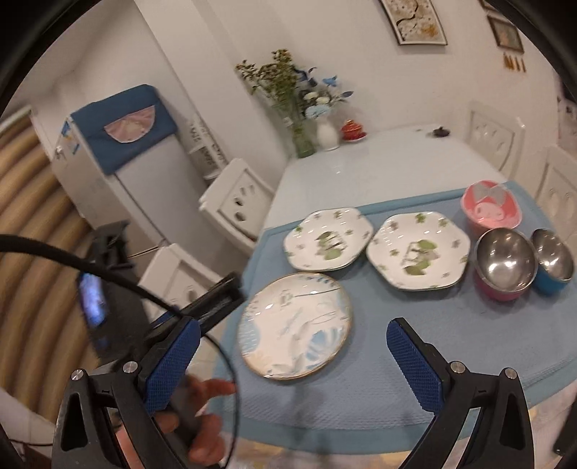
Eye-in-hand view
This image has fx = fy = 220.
Check whether the distance from the camera to the blue mat seen at 361,393 is below 64 cm. Write "NOT_FOUND" for anything that's not in the picture.
Yes.

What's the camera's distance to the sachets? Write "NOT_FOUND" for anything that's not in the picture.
NOT_FOUND

Need to know if the spot at pixel 300,377 is further from the camera than the round blue-flowered plate. Write "NOT_FOUND" for anything that's not in the picture.
No.

What's the straight distance from the spot at pixel 359,305 over to the spot at pixel 252,236?
Approx. 45.1 cm.

